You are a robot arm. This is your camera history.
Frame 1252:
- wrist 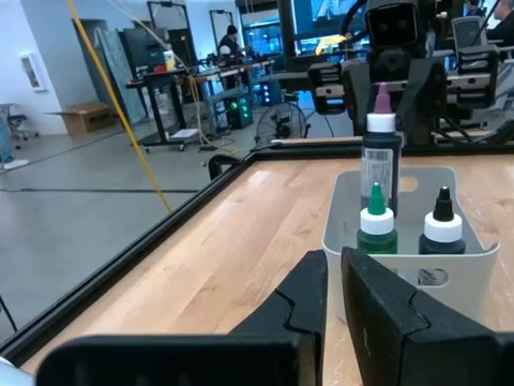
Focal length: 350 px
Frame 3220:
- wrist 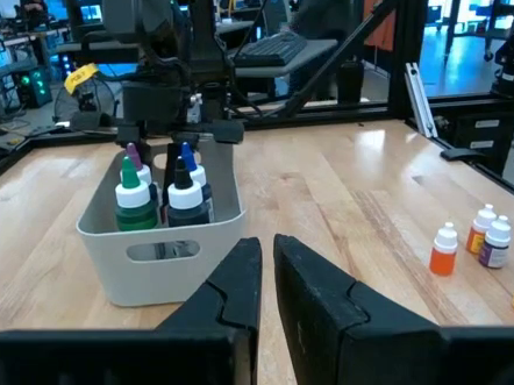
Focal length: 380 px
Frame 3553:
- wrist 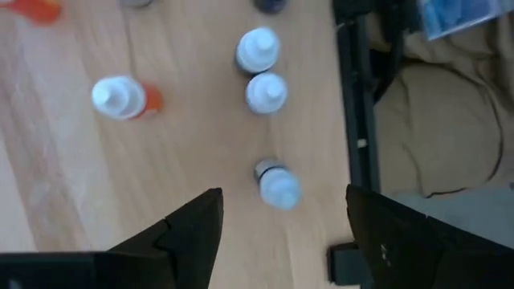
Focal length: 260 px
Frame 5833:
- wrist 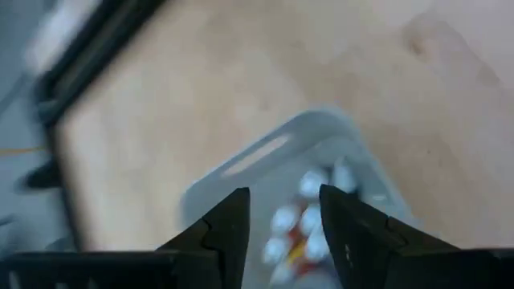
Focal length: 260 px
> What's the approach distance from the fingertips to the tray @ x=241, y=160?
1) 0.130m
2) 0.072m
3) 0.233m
1
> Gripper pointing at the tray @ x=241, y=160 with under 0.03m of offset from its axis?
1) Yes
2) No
2
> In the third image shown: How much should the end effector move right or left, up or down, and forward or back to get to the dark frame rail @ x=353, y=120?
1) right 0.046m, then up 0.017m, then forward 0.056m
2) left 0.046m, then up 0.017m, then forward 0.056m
1
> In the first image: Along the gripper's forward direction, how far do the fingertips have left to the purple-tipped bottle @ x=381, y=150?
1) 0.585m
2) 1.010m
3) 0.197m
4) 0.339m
3
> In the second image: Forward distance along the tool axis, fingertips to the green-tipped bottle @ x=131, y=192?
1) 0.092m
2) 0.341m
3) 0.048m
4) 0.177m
4
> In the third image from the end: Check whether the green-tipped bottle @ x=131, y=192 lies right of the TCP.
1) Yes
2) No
2
